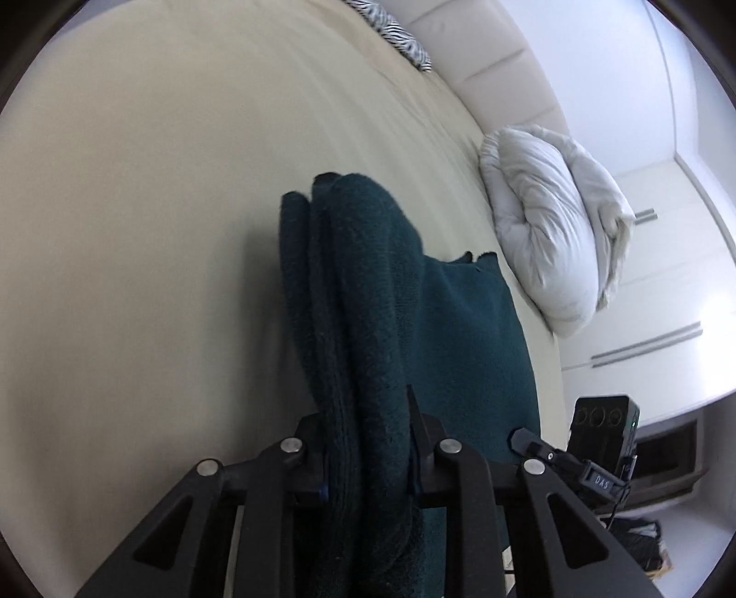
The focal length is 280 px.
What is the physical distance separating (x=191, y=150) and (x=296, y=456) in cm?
16.0

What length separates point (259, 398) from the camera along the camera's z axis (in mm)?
119

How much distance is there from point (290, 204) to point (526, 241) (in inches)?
25.10

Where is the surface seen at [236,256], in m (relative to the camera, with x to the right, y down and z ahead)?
(-0.065, -0.031, 0.127)

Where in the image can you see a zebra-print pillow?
[395, 32]

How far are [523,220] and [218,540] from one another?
2.567 ft

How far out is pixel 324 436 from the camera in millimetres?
87

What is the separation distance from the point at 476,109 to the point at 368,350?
1.73m

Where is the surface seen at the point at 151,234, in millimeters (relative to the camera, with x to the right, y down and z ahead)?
(-96, -38, 95)

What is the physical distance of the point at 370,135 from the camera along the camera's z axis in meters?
0.27

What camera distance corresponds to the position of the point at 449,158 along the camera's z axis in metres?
0.51

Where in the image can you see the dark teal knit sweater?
(391, 313)

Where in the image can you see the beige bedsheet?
[137,207]

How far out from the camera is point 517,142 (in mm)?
590

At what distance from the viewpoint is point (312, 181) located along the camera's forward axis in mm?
181

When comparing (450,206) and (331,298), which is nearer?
(331,298)

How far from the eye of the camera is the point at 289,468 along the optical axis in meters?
0.07

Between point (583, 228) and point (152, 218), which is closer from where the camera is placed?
point (152, 218)

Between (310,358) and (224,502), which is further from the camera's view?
(310,358)

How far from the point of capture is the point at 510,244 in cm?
61.1
